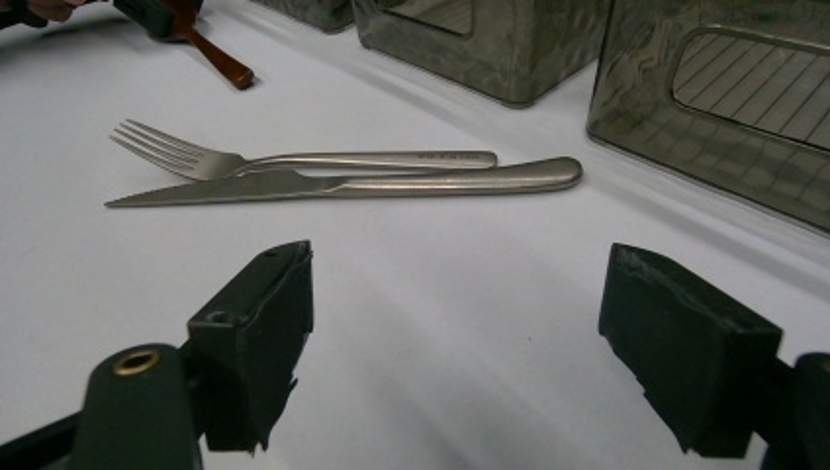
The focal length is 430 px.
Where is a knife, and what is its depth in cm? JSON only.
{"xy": [545, 175], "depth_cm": 18.7}
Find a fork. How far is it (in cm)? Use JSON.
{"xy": [202, 163], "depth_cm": 22.7}
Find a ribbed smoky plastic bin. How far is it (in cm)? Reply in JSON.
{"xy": [695, 93], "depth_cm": 22.3}
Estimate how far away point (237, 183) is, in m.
0.21
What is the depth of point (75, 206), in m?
0.22
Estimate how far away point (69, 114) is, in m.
0.29
